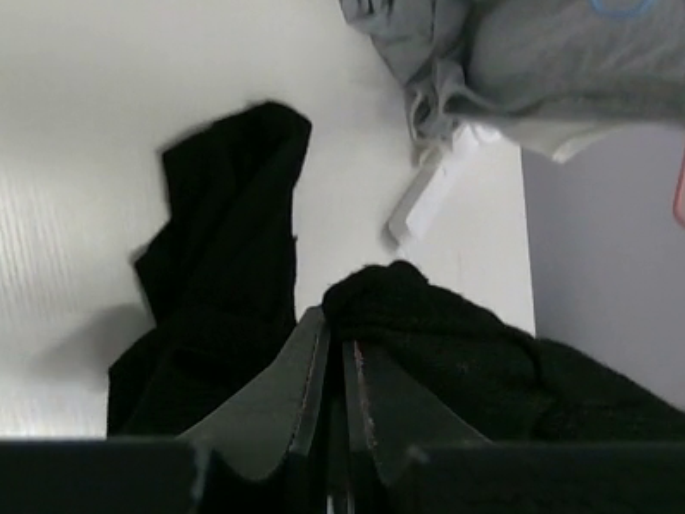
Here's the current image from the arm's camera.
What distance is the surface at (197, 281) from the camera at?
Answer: Approximately 47.7 centimetres.
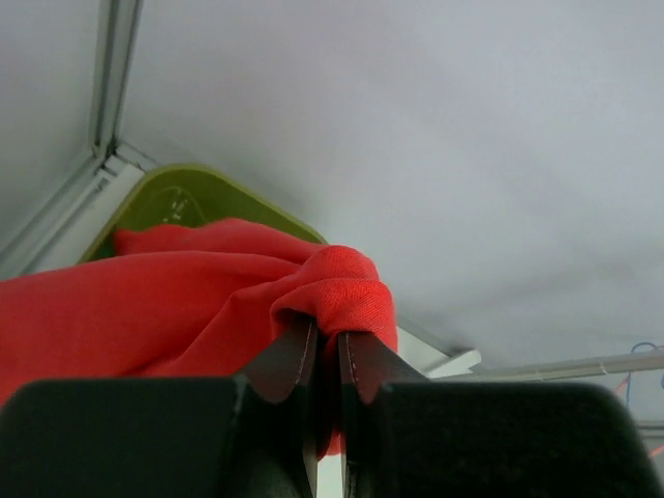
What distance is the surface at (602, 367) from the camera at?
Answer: Approximately 48.7 centimetres.
